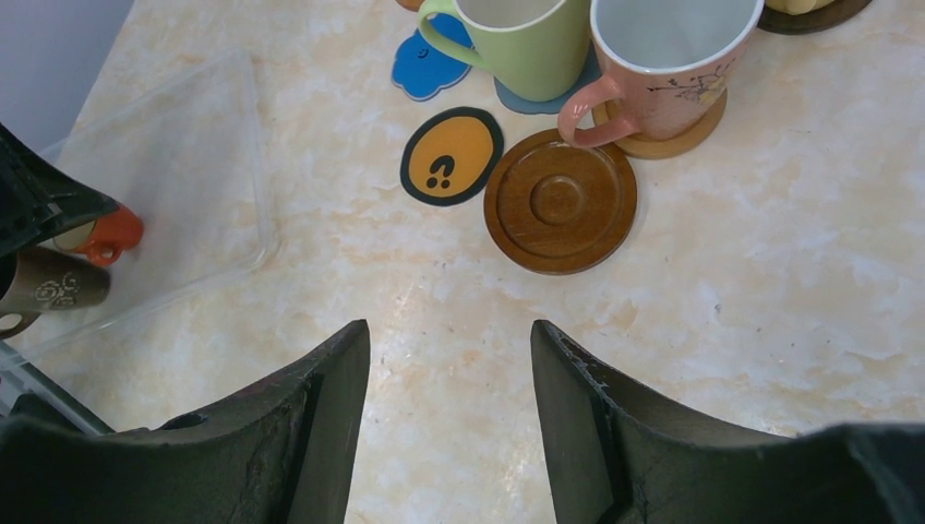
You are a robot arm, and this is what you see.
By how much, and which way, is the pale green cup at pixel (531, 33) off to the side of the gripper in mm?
45 mm to the right
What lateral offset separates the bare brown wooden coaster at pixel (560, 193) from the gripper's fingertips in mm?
75 mm to the right
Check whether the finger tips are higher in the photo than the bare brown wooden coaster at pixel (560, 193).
no
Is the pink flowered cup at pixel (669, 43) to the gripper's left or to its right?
right
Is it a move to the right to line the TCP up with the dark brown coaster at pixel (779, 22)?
yes
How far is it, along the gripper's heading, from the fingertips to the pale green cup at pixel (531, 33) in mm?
approximately 200 mm
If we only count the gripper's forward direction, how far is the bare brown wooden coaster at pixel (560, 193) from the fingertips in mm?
approximately 182 mm
